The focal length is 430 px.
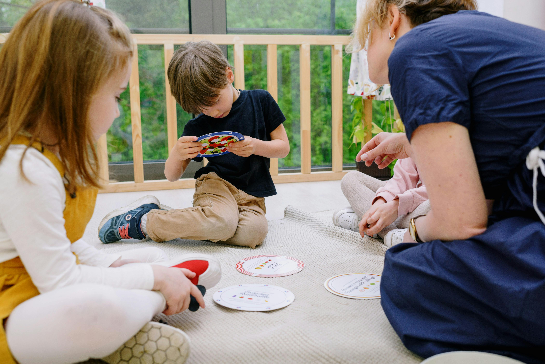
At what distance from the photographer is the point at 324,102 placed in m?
2.63

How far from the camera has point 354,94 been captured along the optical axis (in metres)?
2.43

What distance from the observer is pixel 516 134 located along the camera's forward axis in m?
0.60

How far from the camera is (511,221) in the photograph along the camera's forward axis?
605 millimetres

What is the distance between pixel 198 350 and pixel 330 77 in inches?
85.8

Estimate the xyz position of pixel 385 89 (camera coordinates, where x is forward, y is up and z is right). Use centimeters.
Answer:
(229, 50, 61)

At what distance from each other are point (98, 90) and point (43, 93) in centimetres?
7

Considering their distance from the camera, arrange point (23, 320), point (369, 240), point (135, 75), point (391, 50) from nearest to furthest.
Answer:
point (23, 320) → point (391, 50) → point (369, 240) → point (135, 75)

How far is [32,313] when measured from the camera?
1.77ft

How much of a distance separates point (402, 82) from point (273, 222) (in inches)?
36.9

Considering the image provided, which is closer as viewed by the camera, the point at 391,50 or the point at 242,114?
the point at 391,50

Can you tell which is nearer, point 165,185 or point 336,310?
point 336,310

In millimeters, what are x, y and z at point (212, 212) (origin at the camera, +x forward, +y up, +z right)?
(1254, -91, -176)

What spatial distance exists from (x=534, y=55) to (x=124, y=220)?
3.72 feet

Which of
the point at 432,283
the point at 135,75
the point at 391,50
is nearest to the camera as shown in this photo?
the point at 432,283

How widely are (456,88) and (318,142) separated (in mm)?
2079

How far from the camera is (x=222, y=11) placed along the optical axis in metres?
2.36

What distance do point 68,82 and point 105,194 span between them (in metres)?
1.70

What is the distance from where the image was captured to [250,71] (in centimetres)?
245

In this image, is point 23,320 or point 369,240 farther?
point 369,240

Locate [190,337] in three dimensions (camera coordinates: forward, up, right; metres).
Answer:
(0.73, -0.27, -0.14)

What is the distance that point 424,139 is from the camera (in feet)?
2.04

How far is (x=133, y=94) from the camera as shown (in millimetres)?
2234
